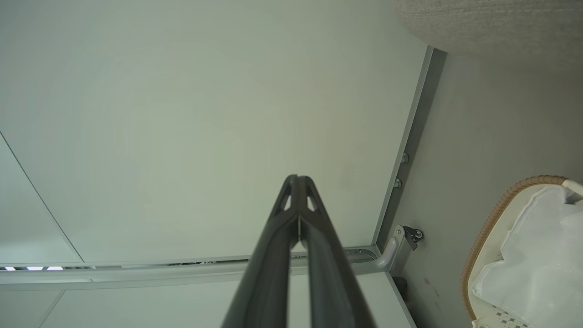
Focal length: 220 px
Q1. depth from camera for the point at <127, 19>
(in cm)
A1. 48.8cm

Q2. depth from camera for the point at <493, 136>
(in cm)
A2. 47.7cm

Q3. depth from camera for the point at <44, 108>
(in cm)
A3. 54.7cm

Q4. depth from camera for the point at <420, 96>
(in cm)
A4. 63.6cm

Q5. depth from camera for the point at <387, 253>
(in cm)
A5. 77.6cm

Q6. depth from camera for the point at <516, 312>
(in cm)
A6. 35.3cm

